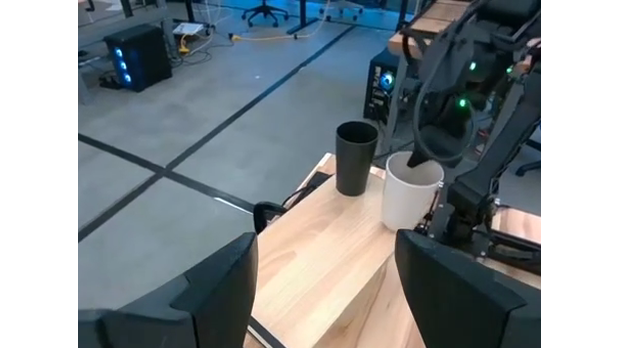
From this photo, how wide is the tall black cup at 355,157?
6.6 centimetres
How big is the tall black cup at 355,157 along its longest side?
14.4 centimetres
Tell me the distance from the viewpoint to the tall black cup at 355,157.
58.6 centimetres
